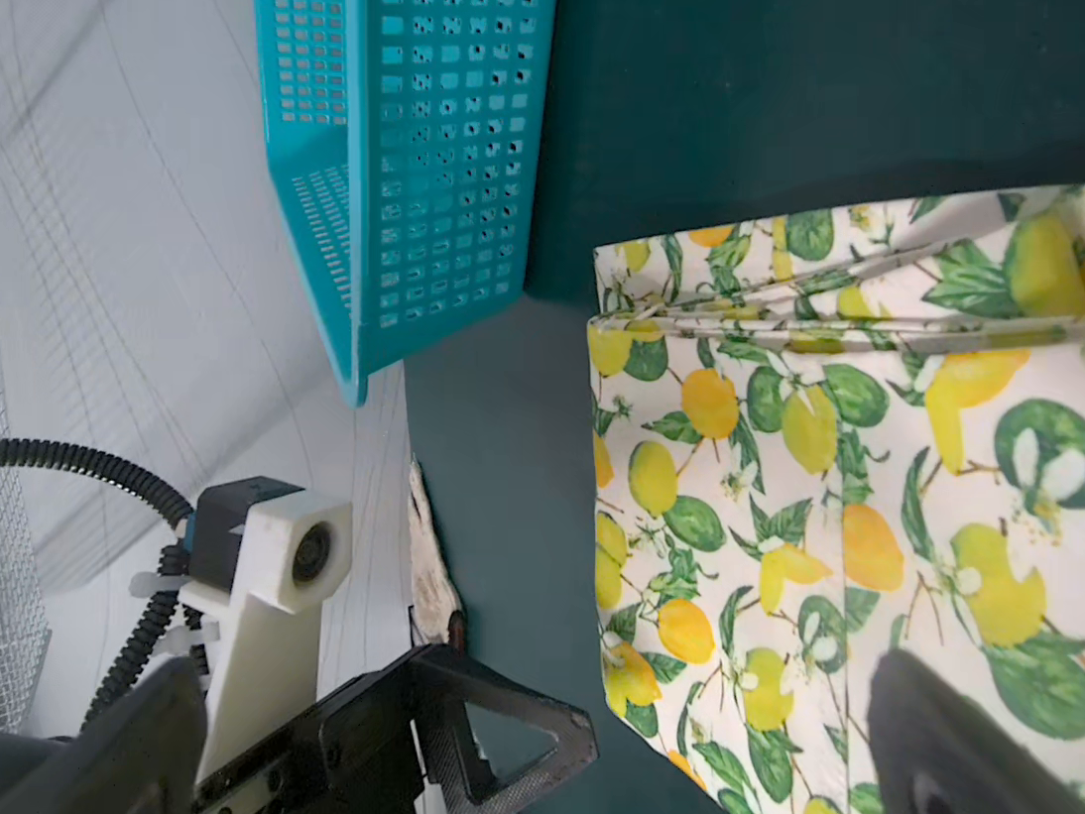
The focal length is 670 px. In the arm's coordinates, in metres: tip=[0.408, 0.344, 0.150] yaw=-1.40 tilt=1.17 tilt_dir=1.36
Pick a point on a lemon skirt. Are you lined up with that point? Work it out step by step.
Lemon skirt: at (1000, 508)
Spot straight below the gripper: (996, 538)
Error right in the image ≈ 0.001 m
Error up in the image ≈ 0.006 m
Image right, in the arm's axes = (cos(yaw), sin(yaw)) = (cos(-1.40), sin(-1.40)) = (0.170, -0.985)
Image up, in the arm's axes = (-sin(yaw), cos(yaw)) = (0.985, 0.170)
Move = error right × image right + error up × image up = 0.001 × (0.170, -0.985) + 0.006 × (0.985, 0.170) = (0.006, 0.000) m
Goal = tip + move = (0.408, 0.344) + (0.006, 0.000) = (0.414, 0.344) m
Distance to move = √(0.006² + 0.000²) = 0.006 m
Lined up (within 0.02 m)? 0.006 < 0.02, so yes
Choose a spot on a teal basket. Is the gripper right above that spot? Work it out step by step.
Teal basket: at (431, 96)
Spot straight below the gripper: (996, 538)
Error right in the image ≈ -0.204 m
Error up in the image ≈ 0.114 m
Image right, in the arm's axes = (cos(yaw), sin(yaw)) = (cos(-1.40), sin(-1.40)) = (0.170, -0.985)
Image up, in the arm's axes = (-sin(yaw), cos(yaw)) = (0.985, 0.170)
Move = error right × image right + error up × image up = -0.204 × (0.170, -0.985) + 0.114 × (0.985, 0.170) = (0.078, 0.220) m
Goal = tip + move = (0.408, 0.344) + (0.078, 0.220) = (0.486, 0.564) m
Distance to move = √(0.078² + 0.220²) = 0.233 m
Lined up (within 0.02 m)? 0.233 ≥ 0.02, so no
